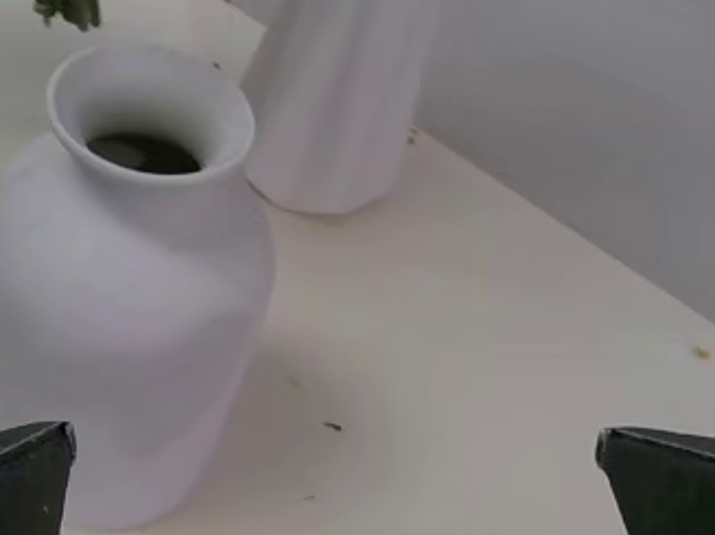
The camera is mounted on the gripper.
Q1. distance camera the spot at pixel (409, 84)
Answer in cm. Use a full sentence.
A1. The spot at pixel (409, 84) appears at a camera distance of 38.9 centimetres.

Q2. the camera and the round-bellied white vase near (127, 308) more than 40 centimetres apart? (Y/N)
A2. N.

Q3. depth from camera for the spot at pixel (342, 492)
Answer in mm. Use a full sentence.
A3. The camera sees the spot at pixel (342, 492) at a depth of 304 millimetres.

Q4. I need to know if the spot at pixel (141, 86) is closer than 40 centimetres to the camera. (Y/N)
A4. Y.

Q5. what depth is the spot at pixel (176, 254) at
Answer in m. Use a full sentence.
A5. The spot at pixel (176, 254) appears at a camera distance of 0.206 metres.

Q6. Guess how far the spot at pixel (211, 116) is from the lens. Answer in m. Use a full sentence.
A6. Measured from the camera, the spot at pixel (211, 116) is 0.215 metres away.

